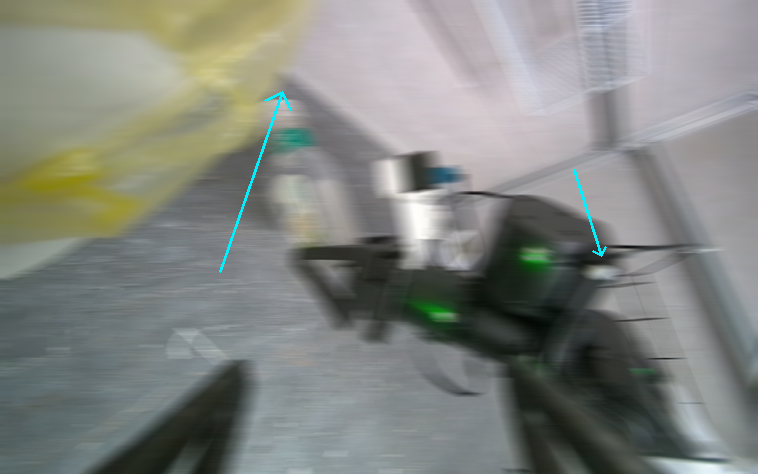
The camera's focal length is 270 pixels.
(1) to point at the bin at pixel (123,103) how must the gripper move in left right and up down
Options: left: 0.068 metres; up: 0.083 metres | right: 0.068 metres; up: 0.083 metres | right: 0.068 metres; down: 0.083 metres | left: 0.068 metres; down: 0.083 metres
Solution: left: 0.068 metres; up: 0.083 metres
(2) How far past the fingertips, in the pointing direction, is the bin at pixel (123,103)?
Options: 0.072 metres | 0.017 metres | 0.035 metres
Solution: 0.017 metres
